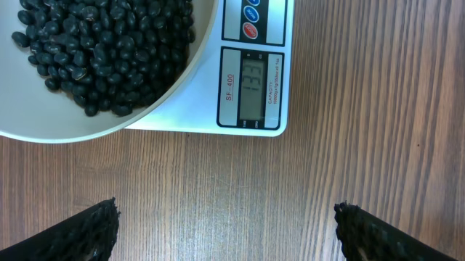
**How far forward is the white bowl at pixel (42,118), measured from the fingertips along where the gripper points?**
6.2 cm

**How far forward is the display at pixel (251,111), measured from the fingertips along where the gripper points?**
11.9 cm

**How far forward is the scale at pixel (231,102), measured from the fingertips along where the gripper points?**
12.0 cm

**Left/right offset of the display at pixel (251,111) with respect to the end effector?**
1.6 cm to the right

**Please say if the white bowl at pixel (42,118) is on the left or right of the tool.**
left

